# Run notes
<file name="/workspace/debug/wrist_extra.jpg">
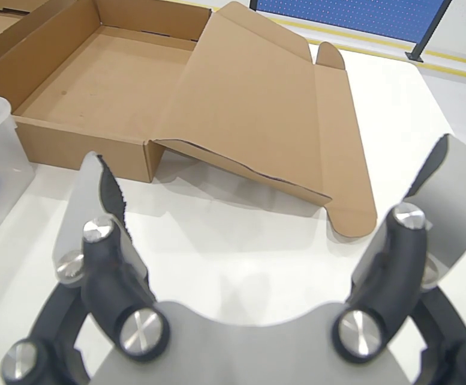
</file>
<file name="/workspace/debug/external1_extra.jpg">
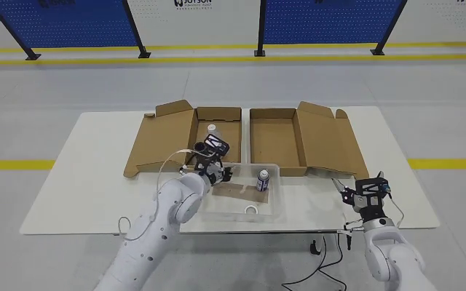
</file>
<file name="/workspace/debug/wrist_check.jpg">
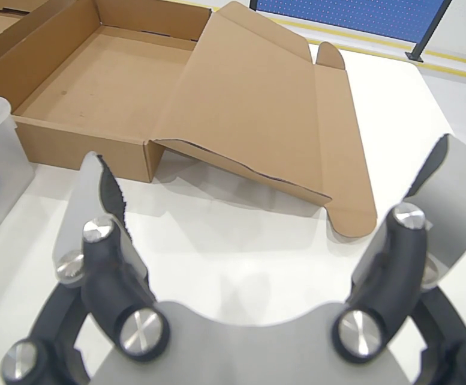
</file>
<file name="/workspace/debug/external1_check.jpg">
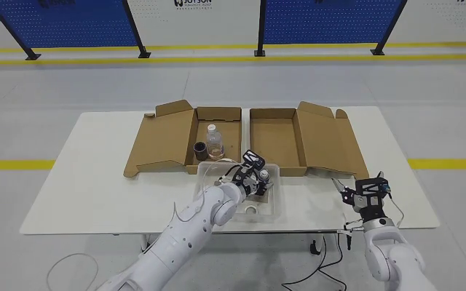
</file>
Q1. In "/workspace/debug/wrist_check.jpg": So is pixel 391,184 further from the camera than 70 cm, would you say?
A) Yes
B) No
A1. B) No

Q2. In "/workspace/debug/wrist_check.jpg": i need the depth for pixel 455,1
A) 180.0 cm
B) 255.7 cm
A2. A) 180.0 cm

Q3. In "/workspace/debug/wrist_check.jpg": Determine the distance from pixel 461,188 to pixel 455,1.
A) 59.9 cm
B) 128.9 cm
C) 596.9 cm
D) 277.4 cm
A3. D) 277.4 cm

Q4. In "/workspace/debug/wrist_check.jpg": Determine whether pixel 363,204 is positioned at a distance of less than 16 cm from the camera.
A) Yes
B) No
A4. B) No

